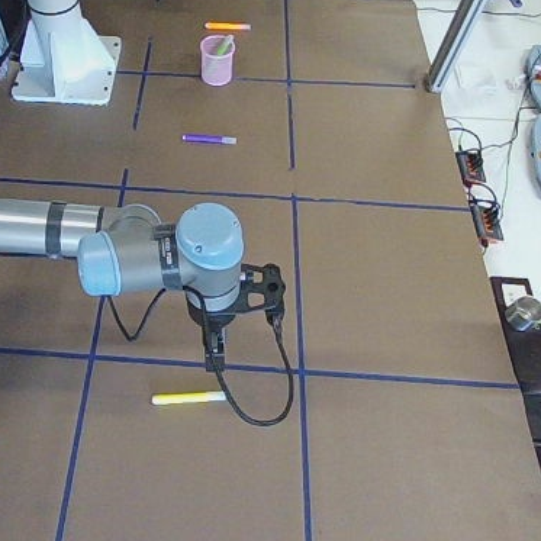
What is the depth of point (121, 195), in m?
1.243
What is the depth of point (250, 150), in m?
1.322
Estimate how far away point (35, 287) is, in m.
1.109
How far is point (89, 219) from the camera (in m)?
0.743
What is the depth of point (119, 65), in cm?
148.7
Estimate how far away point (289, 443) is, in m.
0.936
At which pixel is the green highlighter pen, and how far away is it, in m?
(226, 42), 1.425 m
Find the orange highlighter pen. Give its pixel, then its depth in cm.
(211, 25), 160.0 cm
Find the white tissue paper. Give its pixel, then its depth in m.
(467, 74), 1.623 m
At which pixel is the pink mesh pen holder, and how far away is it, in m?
(216, 58), 1.380 m
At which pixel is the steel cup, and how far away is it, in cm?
(522, 312), 108.2 cm
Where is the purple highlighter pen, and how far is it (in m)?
(224, 139), 1.340 m
